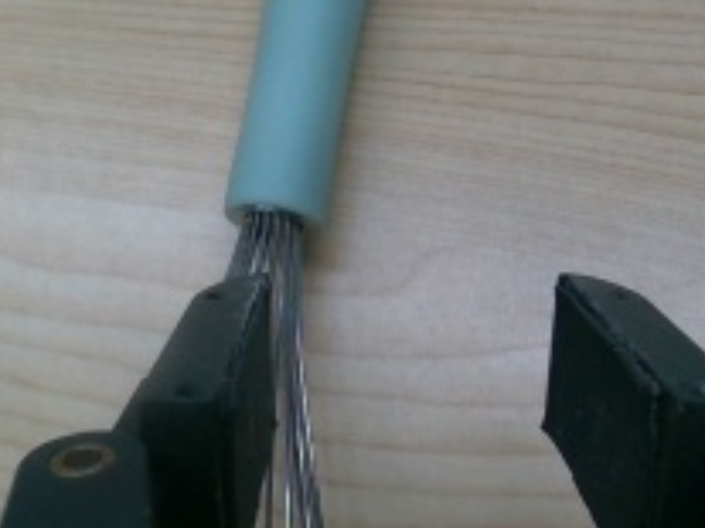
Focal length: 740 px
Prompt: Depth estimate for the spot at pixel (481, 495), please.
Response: 154mm.

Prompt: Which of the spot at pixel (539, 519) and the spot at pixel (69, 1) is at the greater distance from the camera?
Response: The spot at pixel (69, 1).

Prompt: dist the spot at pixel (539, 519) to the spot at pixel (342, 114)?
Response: 98mm.

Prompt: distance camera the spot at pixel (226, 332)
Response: 89mm.

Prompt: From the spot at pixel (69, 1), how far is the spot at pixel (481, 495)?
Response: 164mm.

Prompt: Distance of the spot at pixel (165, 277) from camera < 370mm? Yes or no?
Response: Yes.

